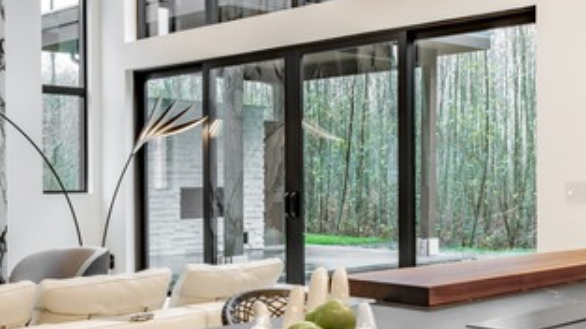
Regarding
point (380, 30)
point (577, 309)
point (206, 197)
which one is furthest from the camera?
point (206, 197)

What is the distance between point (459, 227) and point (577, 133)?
1089 millimetres

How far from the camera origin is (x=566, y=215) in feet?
18.0

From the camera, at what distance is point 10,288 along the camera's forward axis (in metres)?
3.57

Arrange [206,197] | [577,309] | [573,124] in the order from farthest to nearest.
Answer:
[206,197], [573,124], [577,309]

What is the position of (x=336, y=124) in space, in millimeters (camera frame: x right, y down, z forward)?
(325, -316, 7018)

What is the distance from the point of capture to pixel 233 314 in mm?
2586

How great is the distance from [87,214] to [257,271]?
4676 millimetres

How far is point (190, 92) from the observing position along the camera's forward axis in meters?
8.32

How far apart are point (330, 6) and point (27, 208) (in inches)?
137

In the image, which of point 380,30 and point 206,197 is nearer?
point 380,30

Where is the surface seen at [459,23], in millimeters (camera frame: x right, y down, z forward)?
(1114, -956, 6124)

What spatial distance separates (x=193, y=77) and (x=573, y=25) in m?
3.86

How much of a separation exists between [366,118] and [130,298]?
326 cm

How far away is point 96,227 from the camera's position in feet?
29.1

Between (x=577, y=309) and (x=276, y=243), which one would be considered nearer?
(x=577, y=309)

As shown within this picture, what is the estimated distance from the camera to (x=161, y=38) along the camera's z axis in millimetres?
8283

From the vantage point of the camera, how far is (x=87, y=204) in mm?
8798

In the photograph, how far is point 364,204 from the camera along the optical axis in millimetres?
6791

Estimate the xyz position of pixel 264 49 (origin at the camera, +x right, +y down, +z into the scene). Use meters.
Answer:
(-0.24, -0.96, 7.47)

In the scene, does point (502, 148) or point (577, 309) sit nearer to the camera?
point (577, 309)

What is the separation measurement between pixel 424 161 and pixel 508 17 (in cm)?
115

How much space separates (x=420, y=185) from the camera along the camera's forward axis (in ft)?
20.9
